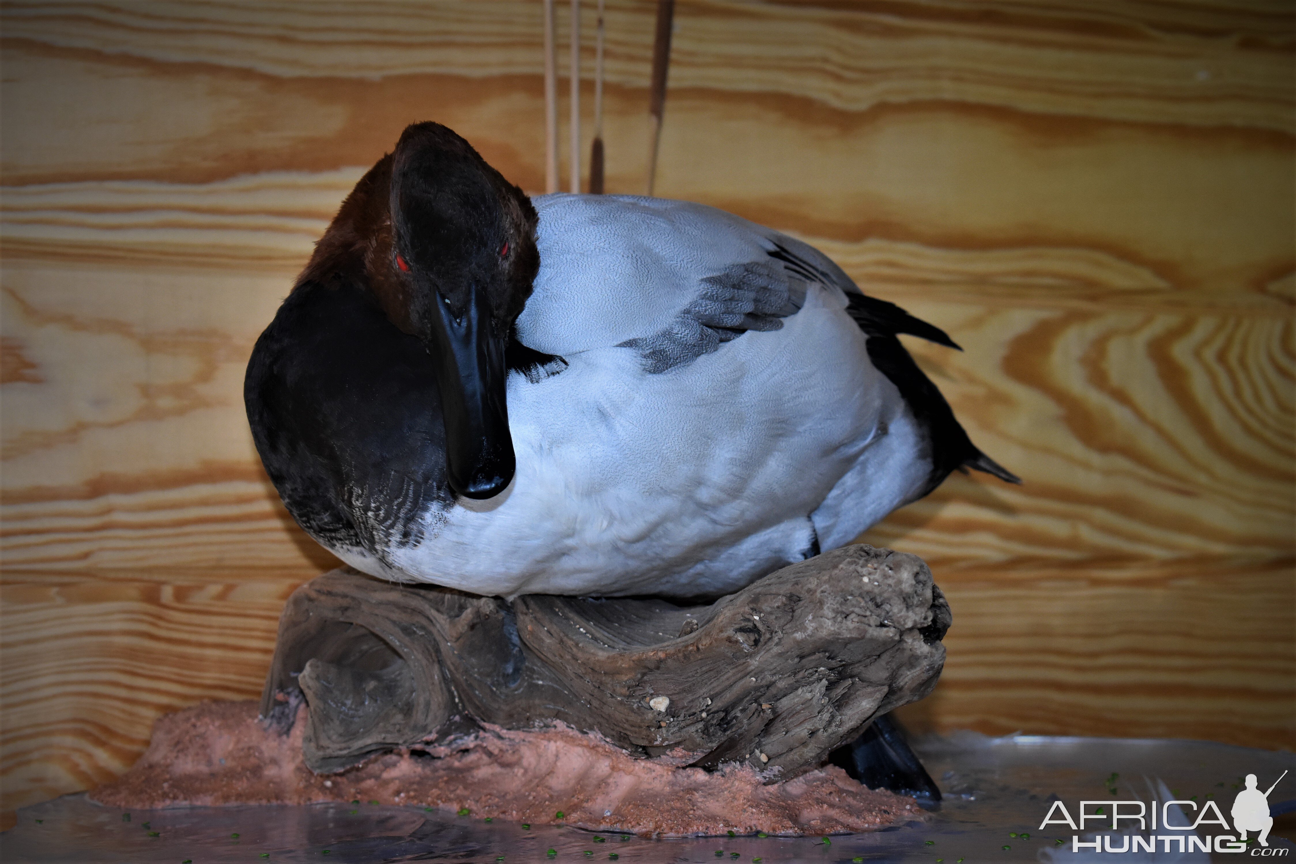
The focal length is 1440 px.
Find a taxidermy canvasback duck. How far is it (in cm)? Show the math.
Pixel: (582, 388)
Edges: (255, 351), (1017, 481)
Size in pixels = √((1017 - 255)² + (481 - 351)²) = 773 px
True size ≈ 36.8 cm
Distance from the camera = focal length · true size / size in pixels = 1440 · 36.8 / 773 = 68.6 cm
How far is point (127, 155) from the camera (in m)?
0.896
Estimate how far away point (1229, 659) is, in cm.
101.3
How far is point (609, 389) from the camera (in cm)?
66.0
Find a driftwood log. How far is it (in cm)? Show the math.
Pixel: (614, 665)
Edges: (267, 680), (941, 654)
Size in pixels = √((941 - 267)² + (680 - 654)²) = 675 px
True size ≈ 33.4 cm
Distance from the camera = focal length · true size / size in pixels = 1440 · 33.4 / 675 = 71.3 cm
